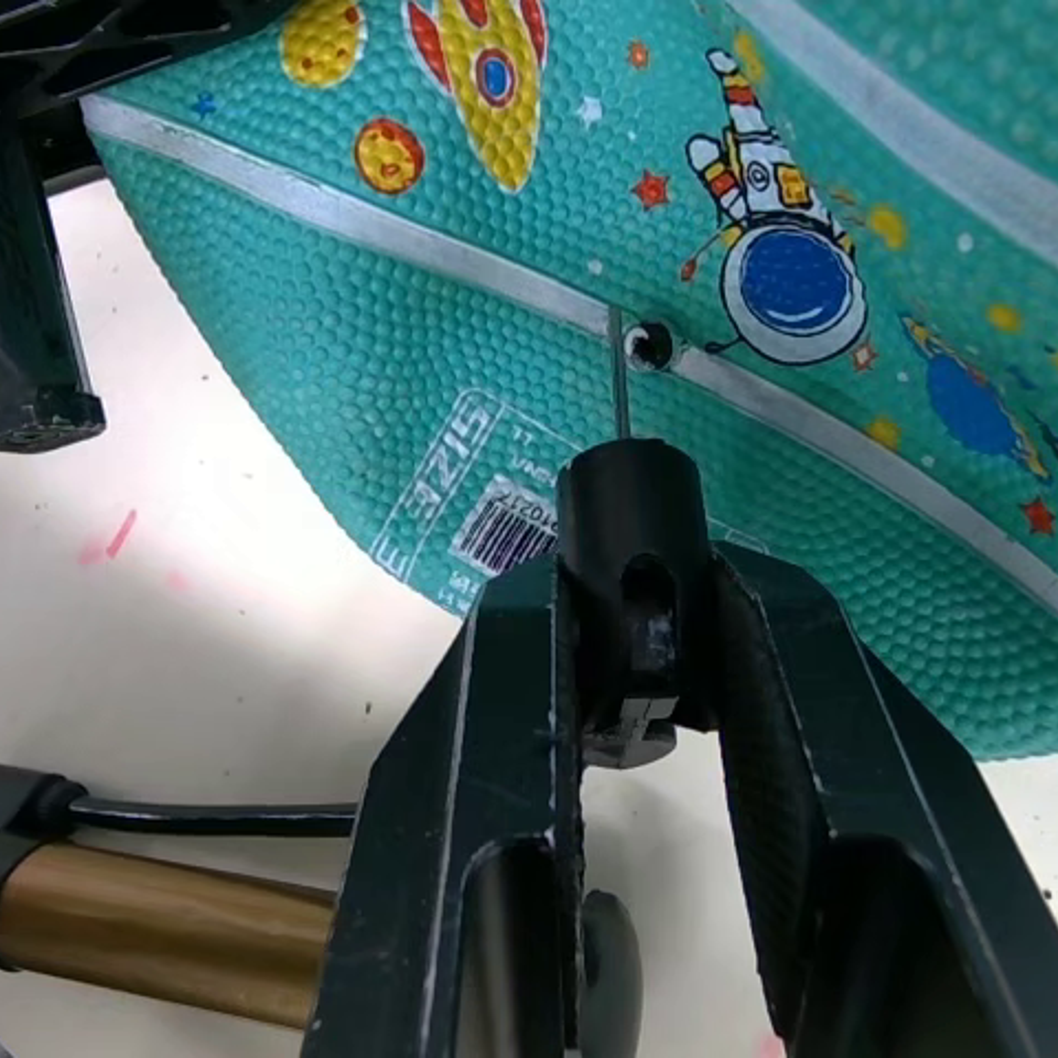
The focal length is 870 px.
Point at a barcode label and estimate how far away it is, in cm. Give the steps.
Pixel: (512, 527)
Opposite edges: (488, 571), (531, 494)
Size in pixels = √((531 − 488)² + (571 − 494)²) = 88 px
Actual size ≈ 1.4 cm
Distance from the camera = focal length × actual size ÷ size in pixels = 870 × 1.4 ÷ 88 = 13.8 cm
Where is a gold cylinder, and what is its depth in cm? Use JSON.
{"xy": [131, 924], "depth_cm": 19.7}
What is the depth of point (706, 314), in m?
0.124
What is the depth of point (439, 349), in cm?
13.5
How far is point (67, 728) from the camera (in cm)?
24.9
